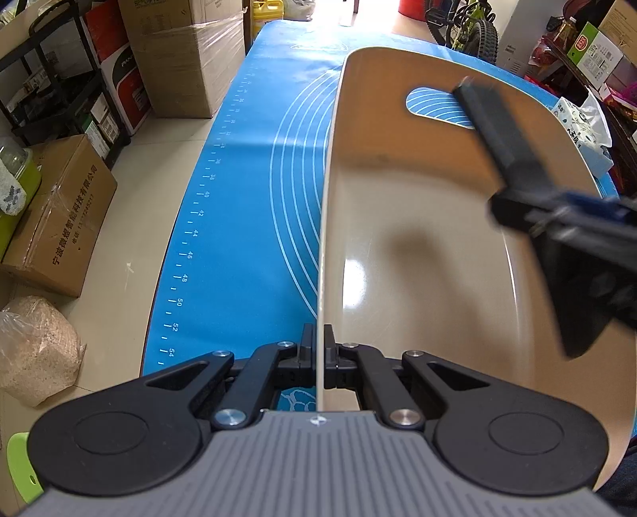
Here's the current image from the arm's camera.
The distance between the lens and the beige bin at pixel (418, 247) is 9.5 in.
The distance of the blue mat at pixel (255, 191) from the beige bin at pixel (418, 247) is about 5.9 in.
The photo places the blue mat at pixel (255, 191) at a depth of 10.0 in.
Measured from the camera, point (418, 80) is 7.7 in away.
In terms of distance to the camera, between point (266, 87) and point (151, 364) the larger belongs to point (266, 87).
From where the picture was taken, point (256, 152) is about 10.7 in away.
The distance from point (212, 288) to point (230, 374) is 5.6 in.
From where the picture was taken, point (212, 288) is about 8.5 in away.
